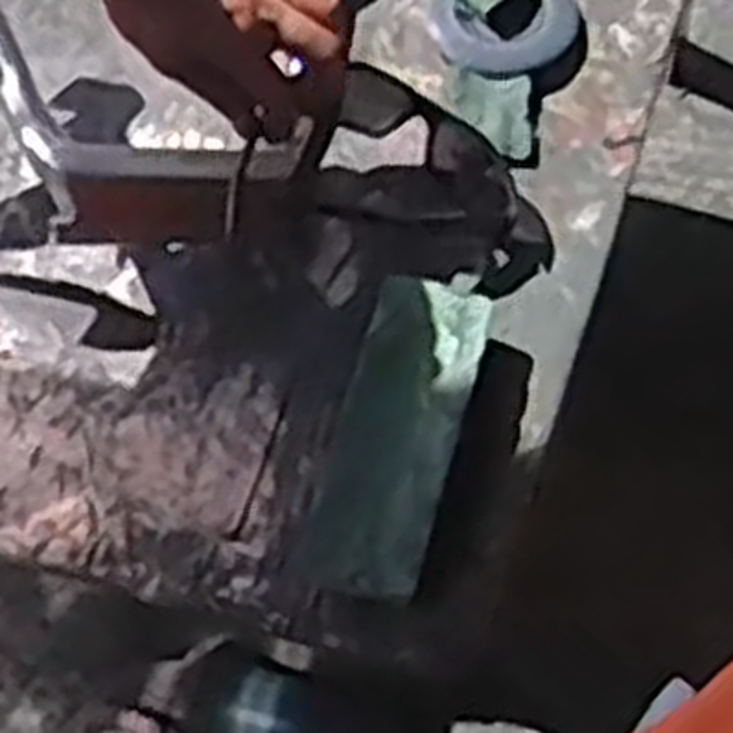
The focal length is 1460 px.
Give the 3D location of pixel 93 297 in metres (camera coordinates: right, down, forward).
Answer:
(-0.161, -0.040, 0.894)

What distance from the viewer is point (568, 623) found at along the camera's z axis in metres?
1.17

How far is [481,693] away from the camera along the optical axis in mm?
1154

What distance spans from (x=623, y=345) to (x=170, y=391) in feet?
1.68

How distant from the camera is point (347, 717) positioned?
111.8 cm

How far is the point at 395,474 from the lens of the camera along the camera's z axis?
0.79 metres

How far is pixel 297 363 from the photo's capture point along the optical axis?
853 mm

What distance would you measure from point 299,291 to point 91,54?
0.21 m

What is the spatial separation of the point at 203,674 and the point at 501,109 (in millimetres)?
476

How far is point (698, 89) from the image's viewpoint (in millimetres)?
1412

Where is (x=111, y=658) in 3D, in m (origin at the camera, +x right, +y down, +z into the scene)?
(-0.201, 0.230, 1.158)

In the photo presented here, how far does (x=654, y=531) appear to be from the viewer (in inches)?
46.80

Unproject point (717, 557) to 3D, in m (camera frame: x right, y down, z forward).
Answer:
(0.287, 0.155, 1.170)

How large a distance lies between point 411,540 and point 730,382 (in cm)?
54.6

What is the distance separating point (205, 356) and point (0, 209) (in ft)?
0.52

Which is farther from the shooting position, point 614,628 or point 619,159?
point 614,628

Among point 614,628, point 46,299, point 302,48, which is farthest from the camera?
point 614,628

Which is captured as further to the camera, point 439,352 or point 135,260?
point 135,260

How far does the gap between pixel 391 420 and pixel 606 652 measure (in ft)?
1.46

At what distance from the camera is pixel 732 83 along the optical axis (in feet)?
4.63

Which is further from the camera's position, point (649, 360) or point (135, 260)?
point (649, 360)

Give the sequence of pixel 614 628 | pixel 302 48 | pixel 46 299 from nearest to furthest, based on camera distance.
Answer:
pixel 302 48 < pixel 46 299 < pixel 614 628

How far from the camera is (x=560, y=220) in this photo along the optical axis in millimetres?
891
